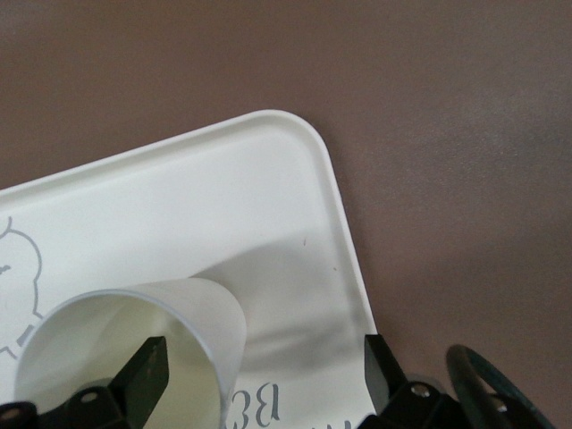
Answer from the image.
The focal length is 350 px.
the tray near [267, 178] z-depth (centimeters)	19.6
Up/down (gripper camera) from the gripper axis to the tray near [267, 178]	up
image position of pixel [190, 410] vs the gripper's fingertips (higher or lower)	lower
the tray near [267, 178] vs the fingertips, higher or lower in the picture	higher
